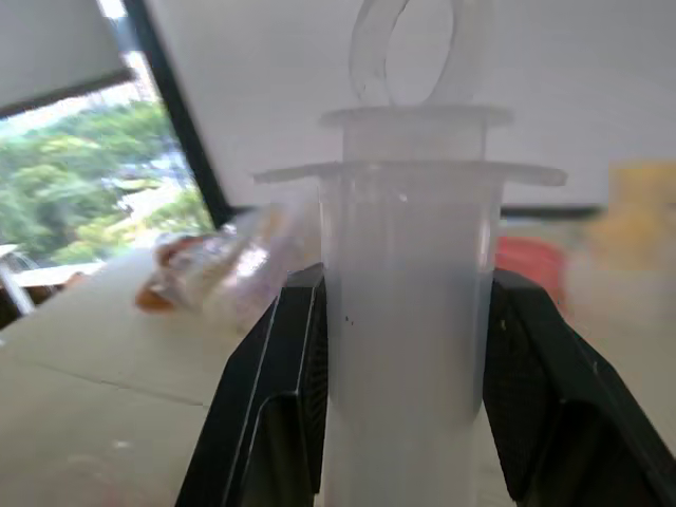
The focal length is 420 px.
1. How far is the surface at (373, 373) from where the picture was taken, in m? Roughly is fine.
Close to 0.08 meters.
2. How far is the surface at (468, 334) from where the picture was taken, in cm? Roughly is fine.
About 8 centimeters from the camera.
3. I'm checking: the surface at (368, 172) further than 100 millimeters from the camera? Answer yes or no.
No
